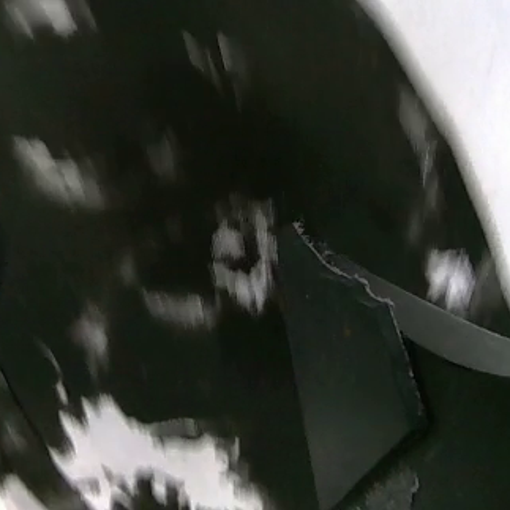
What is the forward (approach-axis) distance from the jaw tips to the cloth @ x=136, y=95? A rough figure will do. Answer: 3 inches.
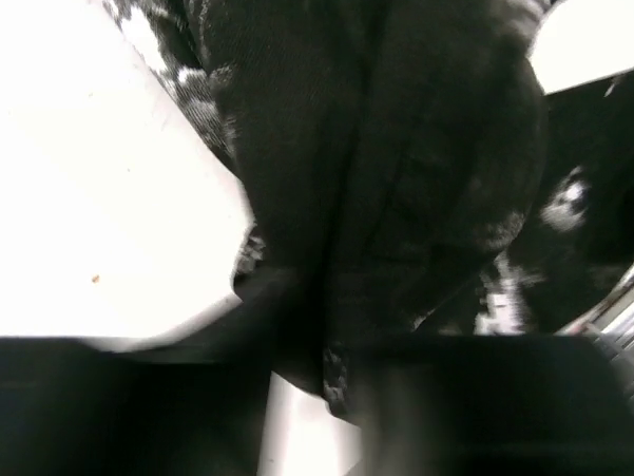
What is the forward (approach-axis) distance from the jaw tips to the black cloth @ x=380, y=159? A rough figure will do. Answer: 2 inches.
